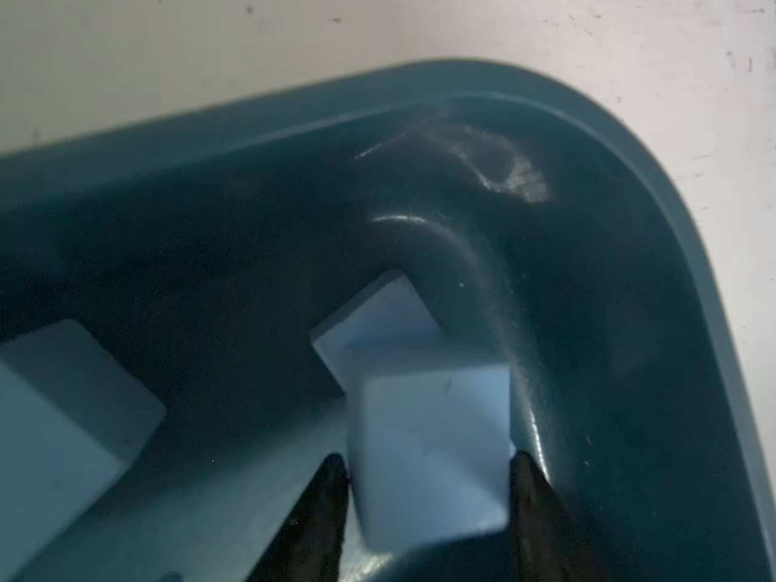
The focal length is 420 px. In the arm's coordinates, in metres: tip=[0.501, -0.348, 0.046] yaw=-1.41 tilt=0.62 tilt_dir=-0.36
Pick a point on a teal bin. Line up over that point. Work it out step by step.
Teal bin: pixel (201, 287)
Where the gripper would land: (431, 474)
Offset right in the image ≈ -0.052 m
Offset up in the image ≈ 0.040 m
Image right, in the arm's axes = (cos(yaw), sin(yaw)) = (cos(-1.41), sin(-1.41)) = (0.160, -0.987)
Image up, in the arm's axes = (-sin(yaw), cos(yaw)) = (0.987, 0.160)
Move = offset right × image right + offset up × image up = -0.052 × (0.160, -0.987) + 0.040 × (0.987, 0.160) = (0.031, 0.058) m
New position = tip + move = (0.501, -0.348) + (0.031, 0.058) = (0.532, -0.290) m
Distance to move = √(0.031² + 0.058²) = 0.066 m
Already lined up (within 0.02 m)? 0.066 ≥ 0.02, so no
